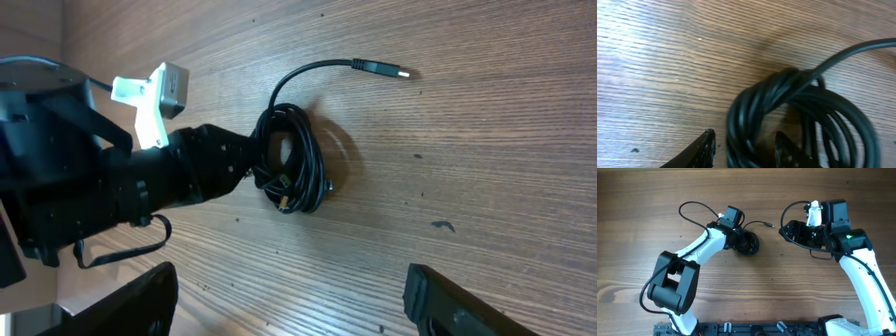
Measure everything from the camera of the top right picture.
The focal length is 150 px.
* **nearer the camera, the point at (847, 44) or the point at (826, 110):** point at (826, 110)
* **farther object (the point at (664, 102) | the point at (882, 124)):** point at (882, 124)
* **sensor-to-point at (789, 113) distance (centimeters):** 13.3
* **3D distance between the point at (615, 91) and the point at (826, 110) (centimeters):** 14.9
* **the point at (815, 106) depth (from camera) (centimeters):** 11.0
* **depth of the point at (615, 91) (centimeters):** 10.3
